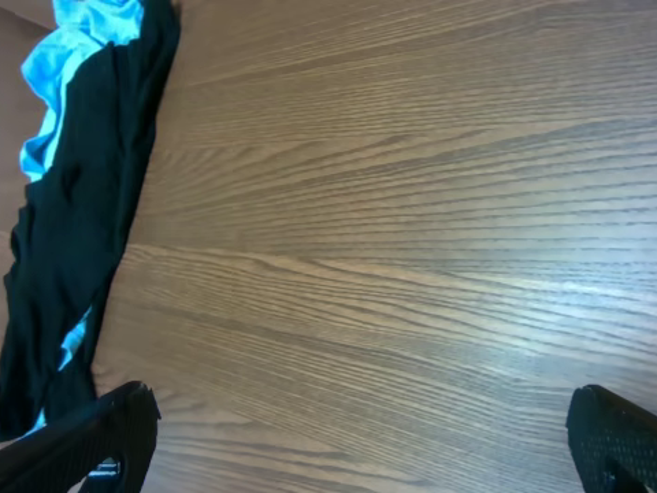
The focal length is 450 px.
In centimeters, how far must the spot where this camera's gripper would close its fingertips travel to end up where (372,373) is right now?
29.6

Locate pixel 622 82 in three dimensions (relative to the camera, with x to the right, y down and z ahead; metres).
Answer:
(0.213, -0.119, 0.304)

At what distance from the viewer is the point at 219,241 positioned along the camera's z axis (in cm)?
51.2

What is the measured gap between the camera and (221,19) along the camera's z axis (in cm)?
57.8

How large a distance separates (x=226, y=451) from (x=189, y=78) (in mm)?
455

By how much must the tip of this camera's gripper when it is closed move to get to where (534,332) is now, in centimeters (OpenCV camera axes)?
(14.3, 2.8, 21.7)

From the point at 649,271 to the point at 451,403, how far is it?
169mm

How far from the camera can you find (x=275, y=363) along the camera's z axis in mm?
439

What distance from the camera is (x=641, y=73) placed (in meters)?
0.30

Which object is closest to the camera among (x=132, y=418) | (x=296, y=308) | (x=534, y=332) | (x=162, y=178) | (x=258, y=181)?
(x=132, y=418)

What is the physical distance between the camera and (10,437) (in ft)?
2.08

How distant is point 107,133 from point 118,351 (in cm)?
29.4

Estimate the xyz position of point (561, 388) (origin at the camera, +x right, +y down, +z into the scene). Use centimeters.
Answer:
(16.3, 9.9, 29.7)

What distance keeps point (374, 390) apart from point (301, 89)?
12.46 inches

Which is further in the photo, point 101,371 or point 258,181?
point 101,371

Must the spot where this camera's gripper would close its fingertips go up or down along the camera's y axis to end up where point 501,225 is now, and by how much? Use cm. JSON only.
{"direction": "up", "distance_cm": 5.1}

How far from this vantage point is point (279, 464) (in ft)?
1.37

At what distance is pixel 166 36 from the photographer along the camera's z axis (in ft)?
2.03

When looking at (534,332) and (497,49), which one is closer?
(534,332)

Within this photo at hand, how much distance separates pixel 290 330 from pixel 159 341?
19.7cm

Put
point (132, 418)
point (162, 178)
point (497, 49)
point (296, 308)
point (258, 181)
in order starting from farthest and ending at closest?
point (162, 178) > point (258, 181) > point (296, 308) > point (497, 49) > point (132, 418)

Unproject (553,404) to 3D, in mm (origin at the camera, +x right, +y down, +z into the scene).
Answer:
(157, 110, 298)

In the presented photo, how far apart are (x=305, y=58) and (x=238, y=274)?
0.807ft

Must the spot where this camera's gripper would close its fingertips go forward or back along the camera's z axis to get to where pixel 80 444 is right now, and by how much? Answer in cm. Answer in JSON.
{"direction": "back", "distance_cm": 2.1}

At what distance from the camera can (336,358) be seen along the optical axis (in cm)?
40.2

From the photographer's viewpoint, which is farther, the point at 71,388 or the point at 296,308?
the point at 71,388

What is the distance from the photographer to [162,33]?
0.62m
